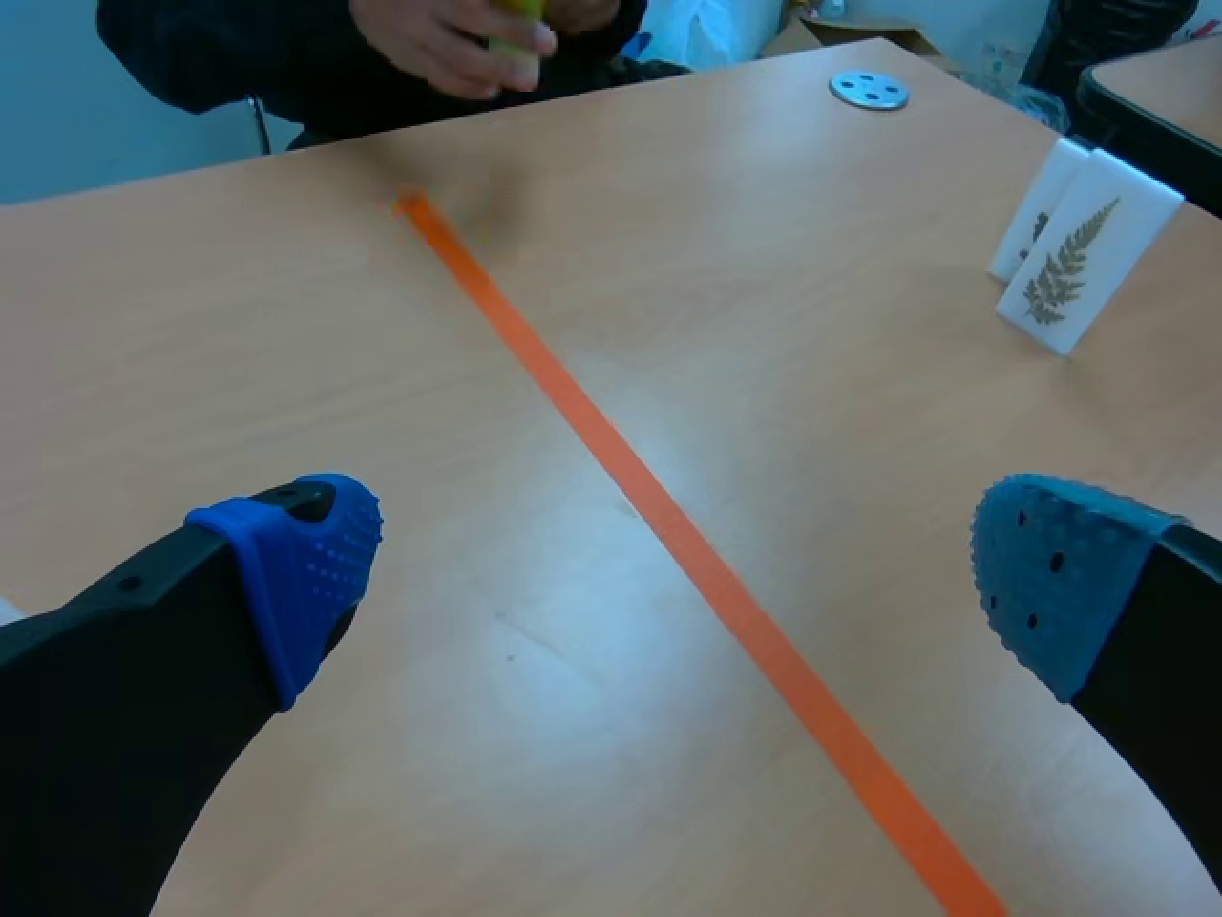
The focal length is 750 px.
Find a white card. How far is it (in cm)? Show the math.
Pixel: (1114, 211)
Opposite edges: (1047, 226), (1124, 277)
Size in pixels = √((1124 - 1047)² + (277 - 226)²) = 92 px
Actual size ≈ 5.4 cm
Depth = focal length · actual size / size in pixels = 750 · 5.4 / 92 = 44.0 cm
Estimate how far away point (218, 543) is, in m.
0.083
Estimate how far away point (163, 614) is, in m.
0.074
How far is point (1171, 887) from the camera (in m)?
0.284
